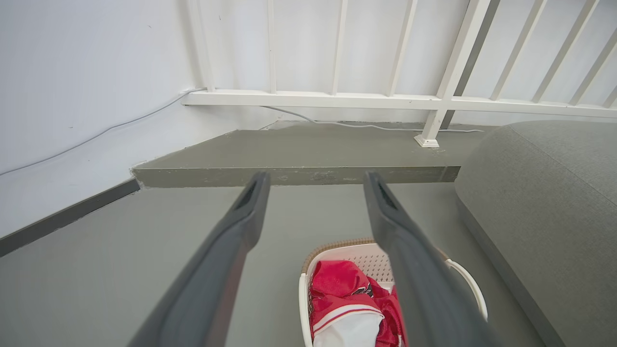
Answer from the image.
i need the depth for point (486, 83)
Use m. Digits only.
0.996
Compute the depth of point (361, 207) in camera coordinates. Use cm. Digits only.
72.8
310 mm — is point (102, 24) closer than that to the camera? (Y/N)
N
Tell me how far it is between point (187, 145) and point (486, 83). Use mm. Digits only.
1241
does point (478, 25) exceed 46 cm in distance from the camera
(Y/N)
Y
